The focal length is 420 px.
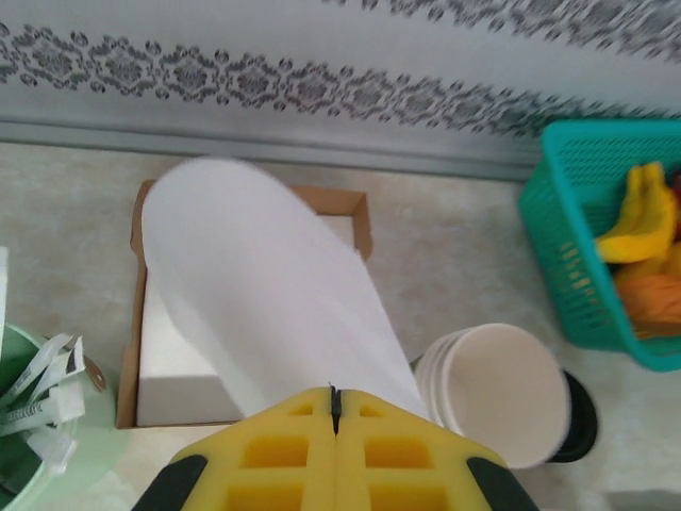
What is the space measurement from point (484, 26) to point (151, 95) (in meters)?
0.327

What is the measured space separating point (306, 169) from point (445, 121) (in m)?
0.172

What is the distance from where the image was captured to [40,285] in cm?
37.0

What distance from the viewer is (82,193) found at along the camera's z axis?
40.9 cm

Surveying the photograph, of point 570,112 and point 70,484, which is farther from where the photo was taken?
point 570,112

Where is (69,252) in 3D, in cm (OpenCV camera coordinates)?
(-24.5, -0.6, 38.6)

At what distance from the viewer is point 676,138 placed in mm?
503

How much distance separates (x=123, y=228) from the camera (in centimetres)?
40.6

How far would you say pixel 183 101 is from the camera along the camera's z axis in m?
0.433

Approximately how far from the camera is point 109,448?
0.976 feet

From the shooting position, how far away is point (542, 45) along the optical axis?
39.5 centimetres

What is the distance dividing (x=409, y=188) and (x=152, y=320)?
31.4 centimetres

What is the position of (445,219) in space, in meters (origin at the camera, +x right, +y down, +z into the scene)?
(0.132, -0.046, 0.494)

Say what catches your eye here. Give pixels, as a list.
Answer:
- white sheet (266, 297)

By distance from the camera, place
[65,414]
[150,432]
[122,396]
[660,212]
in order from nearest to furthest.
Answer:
[65,414] < [122,396] < [150,432] < [660,212]

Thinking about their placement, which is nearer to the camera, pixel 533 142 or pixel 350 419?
pixel 350 419

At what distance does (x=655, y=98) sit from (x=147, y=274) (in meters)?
0.583

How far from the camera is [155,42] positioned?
1.201ft
